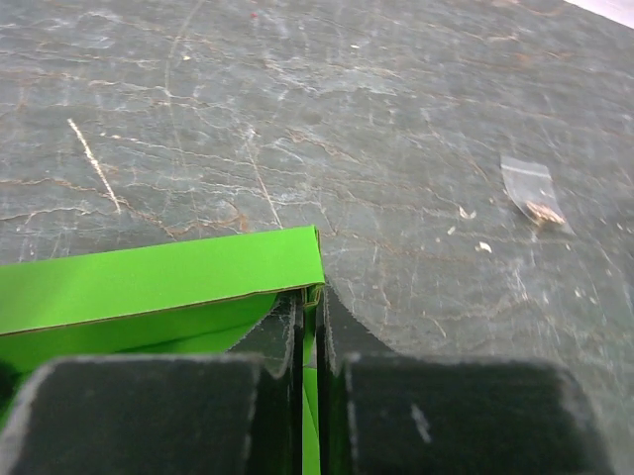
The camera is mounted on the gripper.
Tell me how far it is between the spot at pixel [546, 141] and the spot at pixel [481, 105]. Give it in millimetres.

57mm.

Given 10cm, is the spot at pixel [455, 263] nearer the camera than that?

No.

